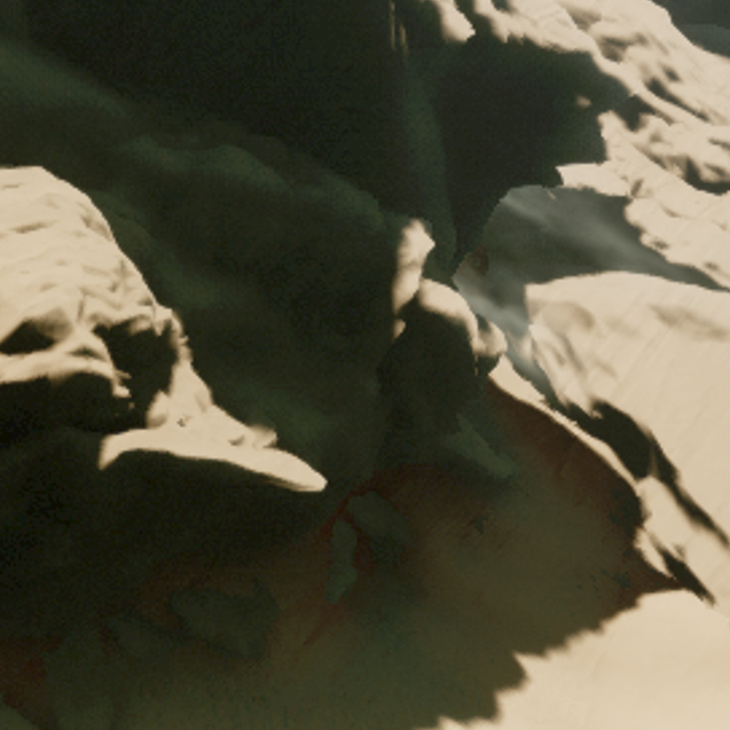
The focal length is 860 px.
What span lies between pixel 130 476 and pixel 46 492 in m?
1.70

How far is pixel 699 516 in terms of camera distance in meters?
43.4

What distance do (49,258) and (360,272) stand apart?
14.1 meters

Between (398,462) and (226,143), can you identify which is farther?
(398,462)

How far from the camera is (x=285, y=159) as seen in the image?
3026 centimetres

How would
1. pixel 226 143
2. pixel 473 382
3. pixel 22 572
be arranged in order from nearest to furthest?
pixel 22 572
pixel 226 143
pixel 473 382

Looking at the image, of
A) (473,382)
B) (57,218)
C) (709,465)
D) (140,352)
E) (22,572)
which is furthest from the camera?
(709,465)

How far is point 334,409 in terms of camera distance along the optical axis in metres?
25.6

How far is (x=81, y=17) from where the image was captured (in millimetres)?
26433

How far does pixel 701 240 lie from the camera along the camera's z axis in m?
55.3

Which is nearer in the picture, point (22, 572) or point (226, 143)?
point (22, 572)

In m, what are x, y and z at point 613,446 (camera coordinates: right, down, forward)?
(13.53, 4.26, 49.84)

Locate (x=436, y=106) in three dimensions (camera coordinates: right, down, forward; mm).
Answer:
(3184, -12159, 39291)

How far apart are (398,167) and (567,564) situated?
65.6ft

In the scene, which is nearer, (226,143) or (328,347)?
(328,347)

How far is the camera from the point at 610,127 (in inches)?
2517

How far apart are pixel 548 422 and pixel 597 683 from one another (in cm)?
1708

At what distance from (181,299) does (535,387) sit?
35.9 metres

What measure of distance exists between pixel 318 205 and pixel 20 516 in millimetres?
16449

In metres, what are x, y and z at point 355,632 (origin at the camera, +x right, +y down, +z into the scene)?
(-0.48, 8.93, 30.46)

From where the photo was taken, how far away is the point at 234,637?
26.1m

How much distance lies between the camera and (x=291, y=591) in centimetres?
2855

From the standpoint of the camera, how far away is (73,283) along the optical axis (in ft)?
53.0
